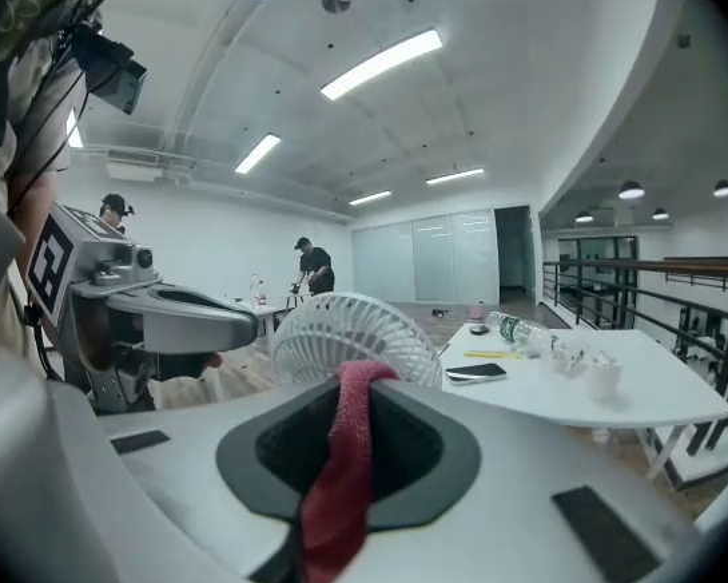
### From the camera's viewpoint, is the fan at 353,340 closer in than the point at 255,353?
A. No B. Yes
B. Yes

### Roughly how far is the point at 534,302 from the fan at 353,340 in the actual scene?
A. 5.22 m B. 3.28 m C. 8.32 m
A. 5.22 m

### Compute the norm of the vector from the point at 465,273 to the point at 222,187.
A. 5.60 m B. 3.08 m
A. 5.60 m

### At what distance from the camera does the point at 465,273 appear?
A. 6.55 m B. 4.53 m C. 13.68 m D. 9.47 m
B. 4.53 m

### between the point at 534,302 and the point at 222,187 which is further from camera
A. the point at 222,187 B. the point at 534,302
B. the point at 534,302

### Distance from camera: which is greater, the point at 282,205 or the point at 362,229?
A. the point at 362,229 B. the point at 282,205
A. the point at 362,229

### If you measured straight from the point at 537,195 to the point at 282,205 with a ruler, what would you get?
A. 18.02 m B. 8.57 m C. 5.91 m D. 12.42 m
C. 5.91 m

